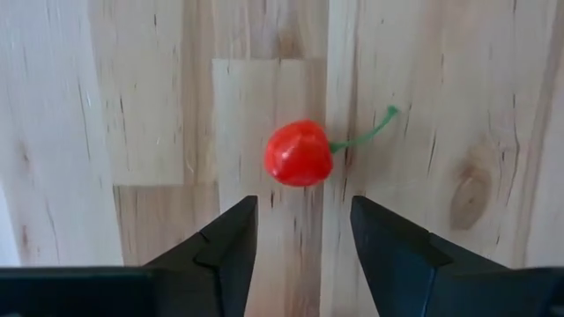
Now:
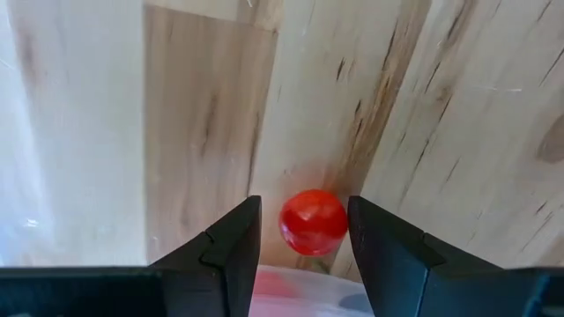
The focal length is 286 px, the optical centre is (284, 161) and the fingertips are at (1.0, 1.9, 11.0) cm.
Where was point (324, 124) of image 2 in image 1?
[272, 242]
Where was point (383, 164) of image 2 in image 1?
[331, 264]
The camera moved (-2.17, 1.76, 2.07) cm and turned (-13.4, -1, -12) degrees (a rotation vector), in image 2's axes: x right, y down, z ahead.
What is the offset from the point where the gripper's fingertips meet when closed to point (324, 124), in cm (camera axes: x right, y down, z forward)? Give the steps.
In image 1: (272, 242)
Lens distortion: small
With the camera's turn undone = (272, 242) rotated by (13.4, 1, 12) degrees = (268, 170)
Disparity in x = 268 − 324 = -56 px
Pixels from centre = 268 − 284 = -16 px
Depth = (focal length × move right − pixels from centre × move ahead) ÷ disparity = (286 × (-2.17) − (-16) × 2.07) ÷ (-56) = (-620.62 − (-33.12)) ÷ (-56) = -587.5 ÷ (-56) = 10.5 cm
Right of the camera = (x − centre x) × depth ÷ focal length = (324 − 284) × 10.5 ÷ 286 = 1.5 cm
Down from the camera = (y − centre y) × depth ÷ focal length = (124 − 161) × 10.5 ÷ 286 = -1.4 cm
Offset = (right, down, depth) − fingertips = (1.5, -1.4, 10.5) − (1.0, 1.9, 11.0) = (0.5, -3.3, -0.5) cm
Between the fingers? no
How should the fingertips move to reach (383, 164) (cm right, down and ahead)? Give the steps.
In image 1: (331, 264)
Lens distortion: small
With the camera's turn undone = (331, 264) rotated by (13.4, 1, 12) degrees = (319, 201)
Disparity in x = 319 − 383 = -64 px
Pixels from centre = 319 − 284 = 35 px
Depth = (focal length × move right − pixels from centre × move ahead) ÷ disparity = (286 × (-2.17) − 35 × 2.07) ÷ (-64) = (-620.62 − 72.45) ÷ (-64) = -693.07 ÷ (-64) = 10.8 cm
Right of the camera = (x − centre x) × depth ÷ focal length = (383 − 284) × 10.8 ÷ 286 = 3.7 cm
Down from the camera = (y − centre y) × depth ÷ focal length = (164 − 161) × 10.8 ÷ 286 = 0.1 cm
Offset = (right, down, depth) − fingertips = (3.7, 0.1, 10.8) − (1.0, 1.9, 11.0) = (2.7, -1.8, -0.2) cm
Between the fingers? maybe
